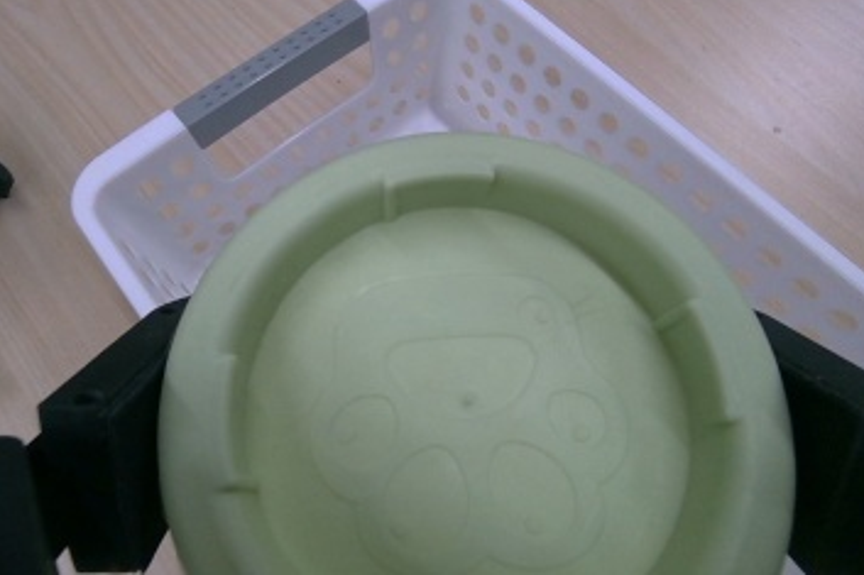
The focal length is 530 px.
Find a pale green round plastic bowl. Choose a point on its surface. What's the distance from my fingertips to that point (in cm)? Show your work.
Where the fingertips would meet: pixel (440, 312), depth ≈ 11.2 cm
Pale green round plastic bowl: pixel (473, 397), depth ≈ 7.2 cm
Forward = object depth - fingertip depth = 7.2 - 11.2 = -4.0 cm
Right of the fingertips ≈ 0.1 cm
Down from the fingertips ≈ 0.9 cm
Distance = √(forward² + right² + down²) = √((-4.0)² + 0.1² + 0.9²) = 4.1 cm
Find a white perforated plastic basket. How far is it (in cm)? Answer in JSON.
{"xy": [480, 67], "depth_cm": 23.2}
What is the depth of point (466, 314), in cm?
7.7
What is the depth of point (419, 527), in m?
0.07
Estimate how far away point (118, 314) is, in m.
0.24
